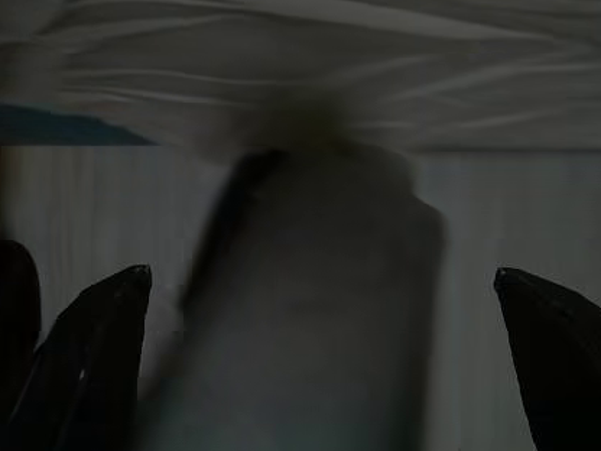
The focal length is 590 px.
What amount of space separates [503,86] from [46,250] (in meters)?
0.498

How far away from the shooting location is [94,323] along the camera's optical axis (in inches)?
3.34

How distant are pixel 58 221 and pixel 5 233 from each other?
0.054 meters

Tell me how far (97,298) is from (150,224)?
1.676 ft

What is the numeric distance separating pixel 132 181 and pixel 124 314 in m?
0.511

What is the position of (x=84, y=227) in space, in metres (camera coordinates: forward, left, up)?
(0.602, 0.226, -0.002)

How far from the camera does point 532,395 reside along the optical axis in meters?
0.098

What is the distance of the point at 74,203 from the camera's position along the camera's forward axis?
598 mm

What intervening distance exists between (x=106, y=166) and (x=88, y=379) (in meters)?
0.540

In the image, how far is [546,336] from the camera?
0.094m

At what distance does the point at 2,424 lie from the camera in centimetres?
6.8

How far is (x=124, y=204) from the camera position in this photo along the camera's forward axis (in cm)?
58.9

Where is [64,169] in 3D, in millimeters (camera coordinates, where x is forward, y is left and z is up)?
(587, 242, 57)

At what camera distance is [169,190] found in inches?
22.71

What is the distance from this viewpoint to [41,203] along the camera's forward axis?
1.961 ft

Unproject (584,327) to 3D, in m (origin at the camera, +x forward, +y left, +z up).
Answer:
(0.088, -0.042, -0.015)

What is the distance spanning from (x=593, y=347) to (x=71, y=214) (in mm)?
590

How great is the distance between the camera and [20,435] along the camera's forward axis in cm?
6.8
